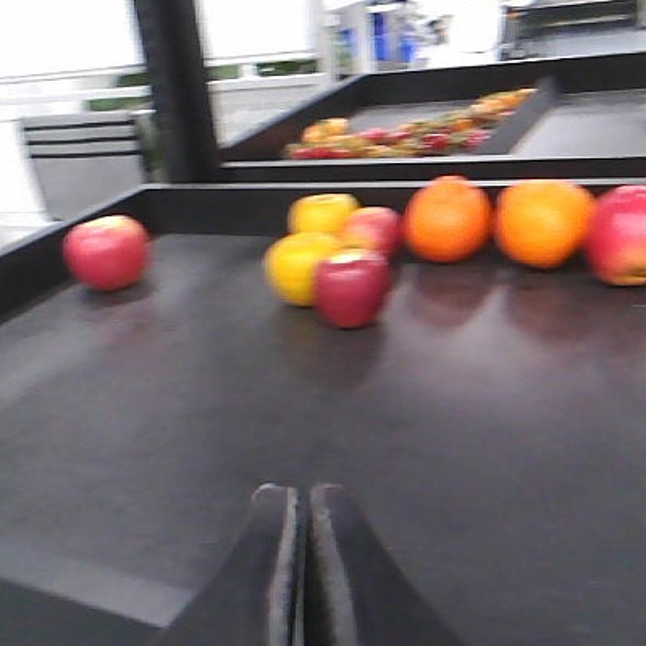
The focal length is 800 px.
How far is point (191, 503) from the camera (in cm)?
57.4
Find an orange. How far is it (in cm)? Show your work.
Location: (543, 217)
Edges: (545, 180), (545, 267)
Size in the image = 267 - 180 = 87 px
True size: about 9.3 cm
Distance from the camera = focal length * true size / size in the image = 800 * 9.3 / 87 = 85.5 cm
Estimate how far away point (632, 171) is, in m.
0.960
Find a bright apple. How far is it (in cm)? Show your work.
Location: (640, 241)
Edges: (641, 186), (641, 283)
Size in the image = 283 - 186 = 97 px
True size: about 9.3 cm
Distance from the camera = focal length * true size / size in the image = 800 * 9.3 / 97 = 76.7 cm
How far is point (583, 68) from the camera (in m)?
1.629
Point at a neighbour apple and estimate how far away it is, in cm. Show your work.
Location: (354, 278)
Edges: (353, 249), (353, 327)
Size in the image = 327 - 249 = 78 px
True size: about 7.8 cm
Distance from the camera = focal length * true size / size in the image = 800 * 7.8 / 78 = 80.0 cm
